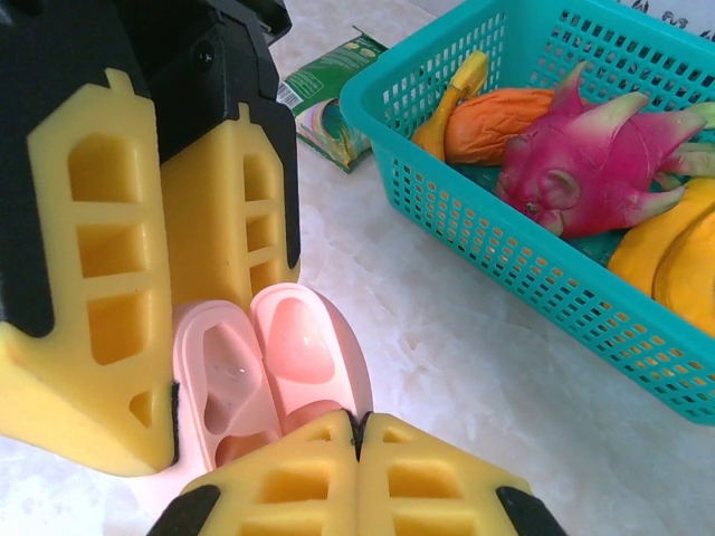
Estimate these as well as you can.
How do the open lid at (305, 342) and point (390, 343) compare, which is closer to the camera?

Going with the open lid at (305, 342).

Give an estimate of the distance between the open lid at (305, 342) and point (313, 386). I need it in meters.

It's about 0.009 m.

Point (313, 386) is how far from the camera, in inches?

Estimated at 3.5 in.

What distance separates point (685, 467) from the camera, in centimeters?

It's 27.7 cm away.

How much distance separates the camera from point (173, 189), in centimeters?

9.8 cm, roughly.

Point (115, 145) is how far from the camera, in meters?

I'd say 0.065 m.

